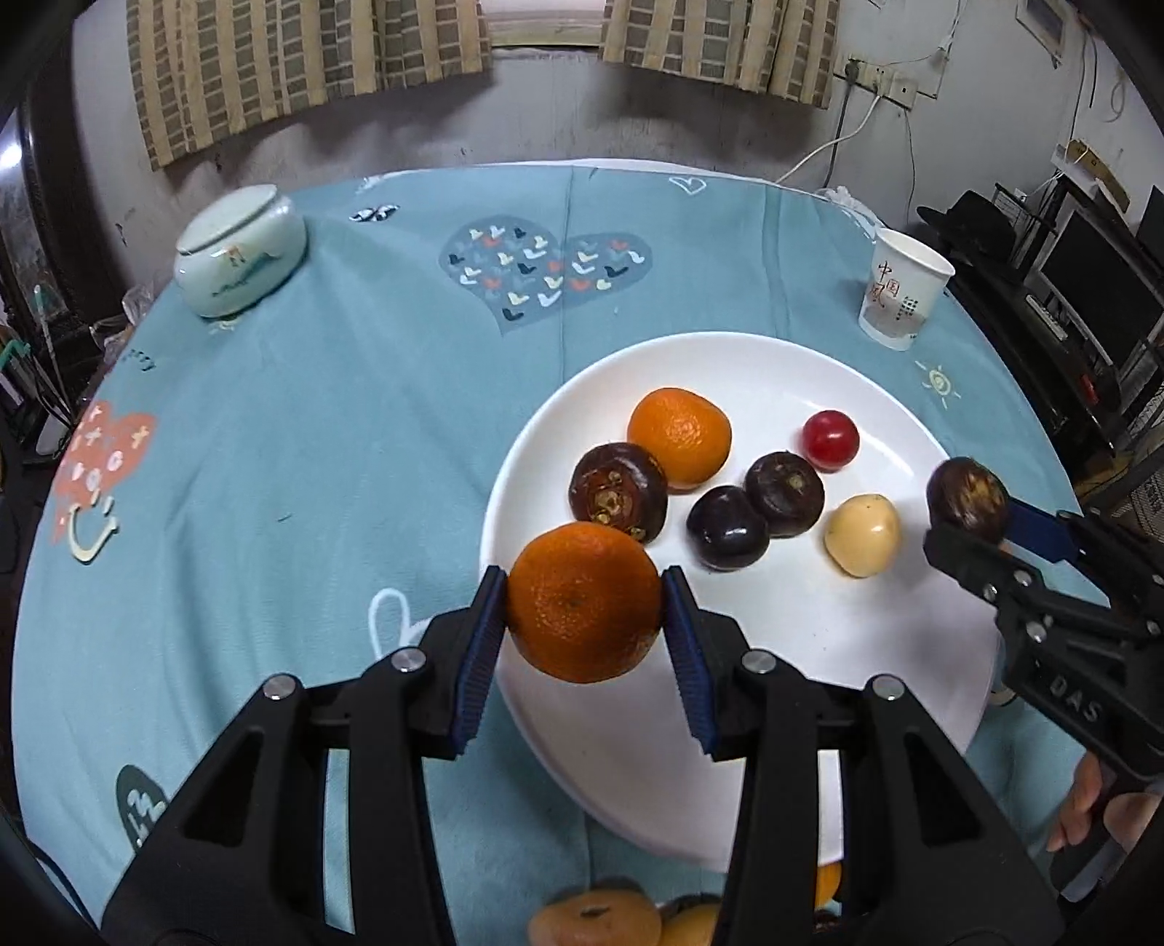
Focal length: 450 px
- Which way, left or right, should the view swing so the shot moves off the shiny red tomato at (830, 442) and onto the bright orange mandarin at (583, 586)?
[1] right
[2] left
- 2
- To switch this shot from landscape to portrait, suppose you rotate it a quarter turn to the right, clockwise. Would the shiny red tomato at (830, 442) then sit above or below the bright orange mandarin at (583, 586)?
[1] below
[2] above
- 1
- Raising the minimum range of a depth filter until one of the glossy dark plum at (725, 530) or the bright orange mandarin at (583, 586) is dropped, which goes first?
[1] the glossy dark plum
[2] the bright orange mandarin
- 2
